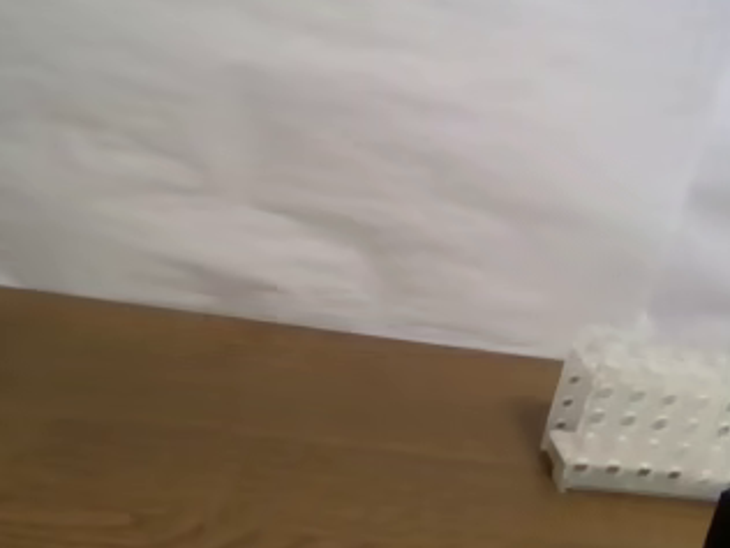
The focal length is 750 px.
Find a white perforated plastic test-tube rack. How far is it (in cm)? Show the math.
Position in the image: (678, 421)
Edges: (693, 494), (704, 351)
Apparent size = sqrt((704 - 693)**2 + (494 - 351)**2) = 143 px
Actual size ~ 9.8 cm
Depth = focal length * actual size / apparent size = 750 * 9.8 / 143 = 51.4 cm
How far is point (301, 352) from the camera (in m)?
0.63
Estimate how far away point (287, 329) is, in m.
0.66
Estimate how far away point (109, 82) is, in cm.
58.9
